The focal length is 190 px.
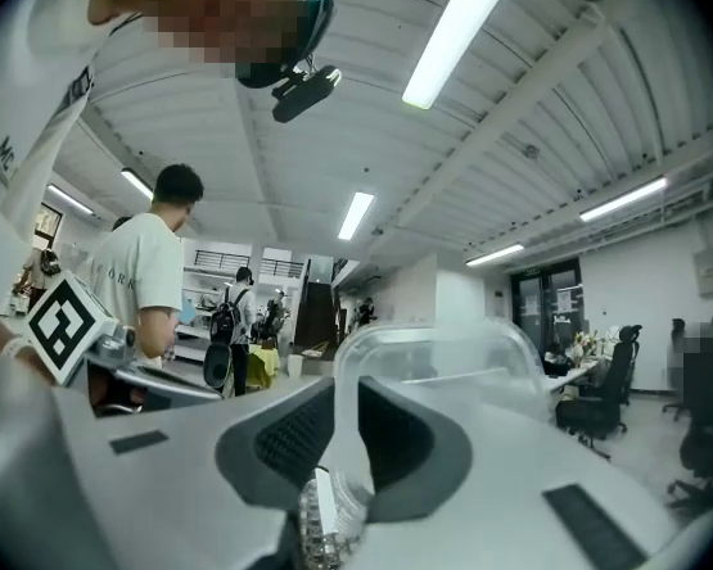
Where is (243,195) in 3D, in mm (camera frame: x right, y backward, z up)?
(-1711, -2524, 1365)

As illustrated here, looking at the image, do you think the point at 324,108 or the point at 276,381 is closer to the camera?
the point at 324,108

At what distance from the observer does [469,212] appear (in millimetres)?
2580

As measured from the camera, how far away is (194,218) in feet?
10.311

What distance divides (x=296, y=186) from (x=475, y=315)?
164.55 inches

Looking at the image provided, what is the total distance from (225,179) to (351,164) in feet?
5.706

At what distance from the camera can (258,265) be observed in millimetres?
3903

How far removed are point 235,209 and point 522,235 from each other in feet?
16.018

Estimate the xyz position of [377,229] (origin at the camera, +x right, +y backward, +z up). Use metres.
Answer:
(0.303, -2.751, 0.812)

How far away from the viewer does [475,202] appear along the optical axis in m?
2.326

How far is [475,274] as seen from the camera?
158.76 inches

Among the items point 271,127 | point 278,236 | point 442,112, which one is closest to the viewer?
point 442,112

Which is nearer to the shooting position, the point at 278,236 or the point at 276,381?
the point at 276,381

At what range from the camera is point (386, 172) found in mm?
2046

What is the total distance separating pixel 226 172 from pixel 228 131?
719mm

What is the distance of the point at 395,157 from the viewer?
1.803m

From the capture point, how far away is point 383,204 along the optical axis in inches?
105.79

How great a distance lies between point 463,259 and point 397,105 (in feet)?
11.704

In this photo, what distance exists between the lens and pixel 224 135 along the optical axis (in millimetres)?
1448

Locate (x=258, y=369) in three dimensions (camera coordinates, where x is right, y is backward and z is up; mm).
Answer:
(-1216, -2162, -1066)

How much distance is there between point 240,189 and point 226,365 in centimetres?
234.8

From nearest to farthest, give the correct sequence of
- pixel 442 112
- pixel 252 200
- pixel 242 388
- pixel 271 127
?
pixel 442 112, pixel 271 127, pixel 242 388, pixel 252 200

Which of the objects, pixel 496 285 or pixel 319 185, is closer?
pixel 319 185
